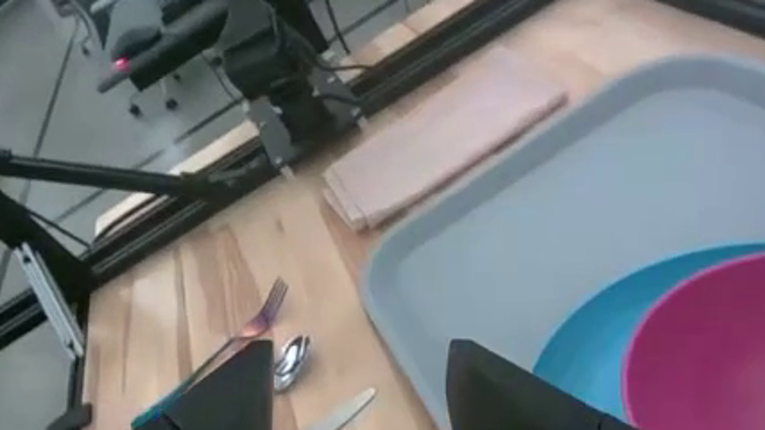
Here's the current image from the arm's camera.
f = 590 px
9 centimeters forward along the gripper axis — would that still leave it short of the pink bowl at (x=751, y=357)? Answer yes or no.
yes
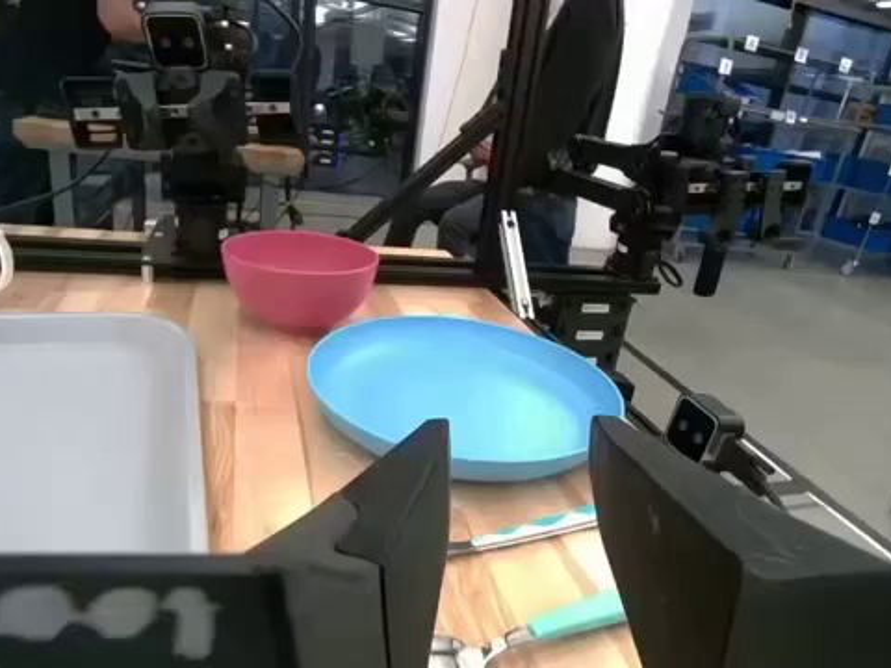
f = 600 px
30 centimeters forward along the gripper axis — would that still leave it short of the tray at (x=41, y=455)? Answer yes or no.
no
